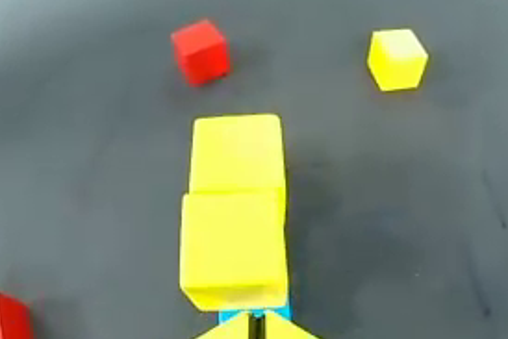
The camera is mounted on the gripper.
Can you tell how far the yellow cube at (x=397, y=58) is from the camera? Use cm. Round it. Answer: 24 cm.
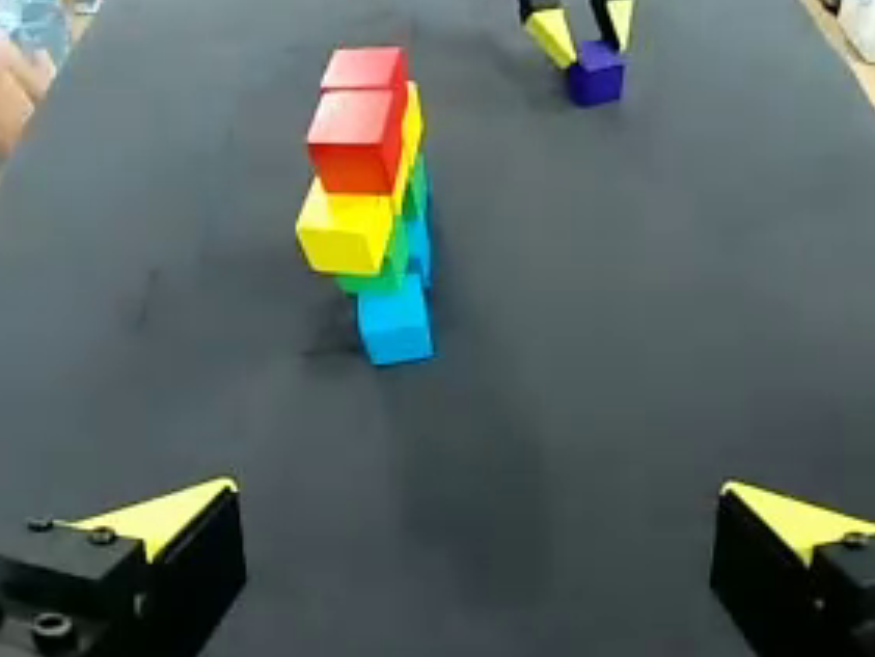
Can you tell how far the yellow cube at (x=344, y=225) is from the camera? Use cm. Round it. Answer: 26 cm.
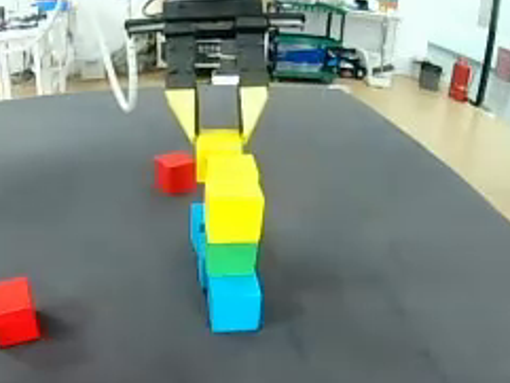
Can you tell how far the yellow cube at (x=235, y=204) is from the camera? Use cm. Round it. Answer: 24 cm.
